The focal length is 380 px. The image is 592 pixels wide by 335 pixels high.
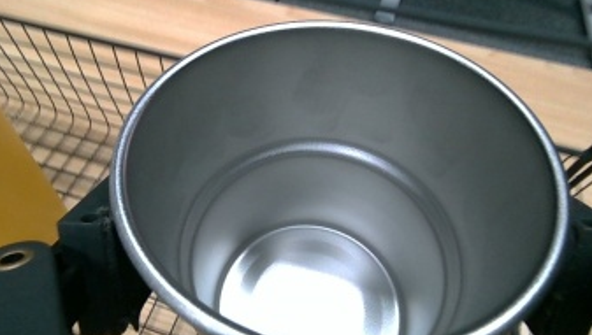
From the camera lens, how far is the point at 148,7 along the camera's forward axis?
0.32 m

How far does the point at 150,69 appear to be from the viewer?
0.899 ft

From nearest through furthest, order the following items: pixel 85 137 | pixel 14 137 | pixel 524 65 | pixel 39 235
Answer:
1. pixel 14 137
2. pixel 39 235
3. pixel 85 137
4. pixel 524 65

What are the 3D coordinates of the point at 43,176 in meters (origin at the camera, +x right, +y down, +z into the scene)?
(-0.118, 0.004, 0.173)

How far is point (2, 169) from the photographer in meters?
0.14

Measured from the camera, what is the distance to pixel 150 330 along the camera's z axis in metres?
0.17

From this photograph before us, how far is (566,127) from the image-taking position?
10.30 inches

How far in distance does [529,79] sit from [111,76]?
307 mm

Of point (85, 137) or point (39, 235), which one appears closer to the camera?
point (39, 235)

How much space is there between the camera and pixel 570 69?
29.5cm

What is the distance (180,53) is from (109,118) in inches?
2.99

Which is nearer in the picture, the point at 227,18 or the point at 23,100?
the point at 23,100

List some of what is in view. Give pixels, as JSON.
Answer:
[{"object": "basket mesh", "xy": [44, 72]}, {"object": "steel cup", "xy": [334, 213]}]

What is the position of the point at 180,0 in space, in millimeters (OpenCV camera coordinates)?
(-101, -146, 327)

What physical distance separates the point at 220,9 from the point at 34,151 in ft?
0.60

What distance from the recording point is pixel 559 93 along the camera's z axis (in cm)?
27.9

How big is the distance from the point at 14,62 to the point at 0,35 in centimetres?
3.9

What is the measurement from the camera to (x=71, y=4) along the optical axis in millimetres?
317
